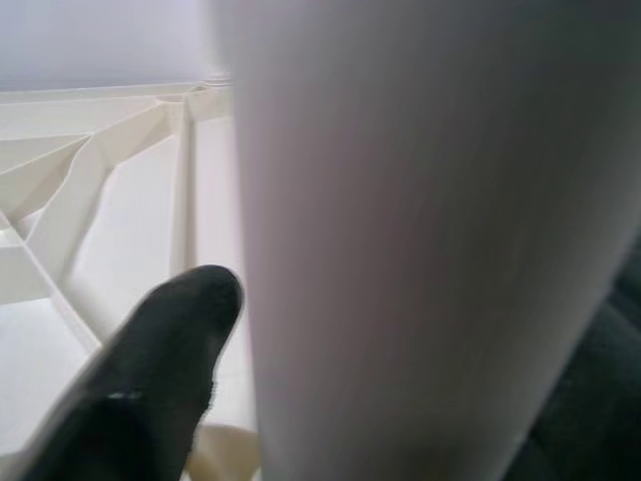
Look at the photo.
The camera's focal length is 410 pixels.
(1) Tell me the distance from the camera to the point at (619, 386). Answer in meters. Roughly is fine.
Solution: 0.06 metres
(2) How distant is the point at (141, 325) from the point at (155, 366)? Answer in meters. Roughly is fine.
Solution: 0.01 metres
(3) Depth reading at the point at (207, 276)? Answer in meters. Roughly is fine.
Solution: 0.09 metres
